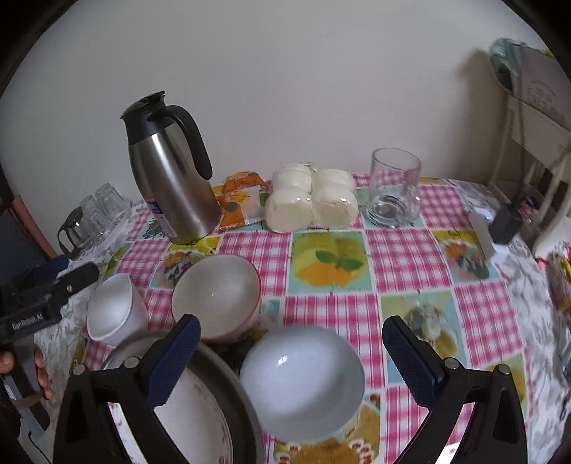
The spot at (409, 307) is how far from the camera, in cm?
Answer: 24.9 centimetres
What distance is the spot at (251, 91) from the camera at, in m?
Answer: 0.356 metres
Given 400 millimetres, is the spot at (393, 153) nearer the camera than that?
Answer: yes
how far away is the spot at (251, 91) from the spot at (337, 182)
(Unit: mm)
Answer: 269 millimetres
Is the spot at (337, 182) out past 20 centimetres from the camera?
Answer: yes
